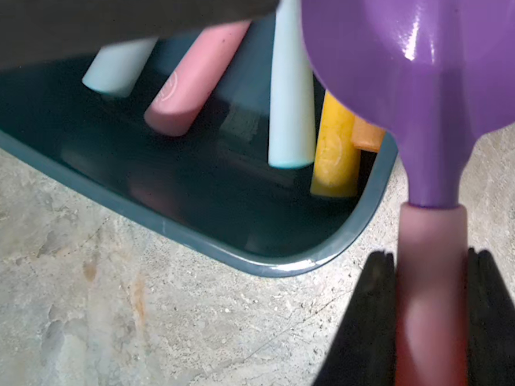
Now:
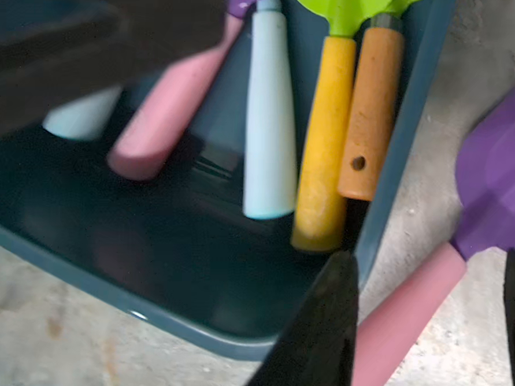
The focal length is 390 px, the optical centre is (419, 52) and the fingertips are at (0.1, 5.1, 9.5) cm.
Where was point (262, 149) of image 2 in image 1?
[286, 104]
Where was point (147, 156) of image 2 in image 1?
[179, 113]
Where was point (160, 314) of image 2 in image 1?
[195, 239]
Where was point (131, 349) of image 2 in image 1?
[159, 291]
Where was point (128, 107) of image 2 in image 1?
[160, 71]
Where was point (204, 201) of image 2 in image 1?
[231, 156]
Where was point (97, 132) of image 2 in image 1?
[129, 91]
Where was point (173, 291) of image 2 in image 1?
[206, 224]
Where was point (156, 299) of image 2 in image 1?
[191, 226]
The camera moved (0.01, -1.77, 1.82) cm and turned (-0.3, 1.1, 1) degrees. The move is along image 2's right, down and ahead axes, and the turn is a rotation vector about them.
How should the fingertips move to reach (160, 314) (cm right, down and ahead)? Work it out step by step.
In image 1: (195, 239)
Lens distortion: small
Without the rotation = (195, 239) rotated by (0.3, -1.1, -1) degrees = (189, 243)
Disparity in y = 243 - 314 = -71 px
Pixels from centre = 243 - 52 = 191 px
Depth = (focal length × move down - pixels from centre × move ahead) / disparity = (390 × (-1.77) - 191 × 1.82) / (-71) = (-690.3 - 347.62) / (-71) = -1037.92 / (-71) = 14.6 cm
Right of the camera ≈ -9.8 cm
Down from the camera ≈ 9.2 cm
Offset = (right, down, depth) - fingertips = (-9.8, 9.2, 14.6) - (0.1, 5.1, 9.5) = (-9.9, 4.1, 5.1) cm
Would closing now pinch that exact spot? no
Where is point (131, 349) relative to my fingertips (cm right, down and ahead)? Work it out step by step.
In image 1: (159, 291)
Lens distortion: small
Without the rotation = (159, 291) rotated by (0.3, -1.1, -1) degrees = (153, 296)
Disparity in y = 296 - 349 = -53 px
Pixels from centre = 296 - 52 = 244 px
Depth = (focal length × move down - pixels from centre × move ahead) / disparity = (390 × (-1.77) - 244 × 1.82) / (-53) = (-690.3 - 444.08) / (-53) = -1134.38 / (-53) = 21.4 cm
Right of the camera ≈ -15.9 cm
Down from the camera ≈ 15.3 cm
Offset = (right, down, depth) - fingertips = (-15.9, 15.3, 21.4) - (0.1, 5.1, 9.5) = (-16.0, 10.2, 11.9) cm
Would closing now pinch that exact spot? no
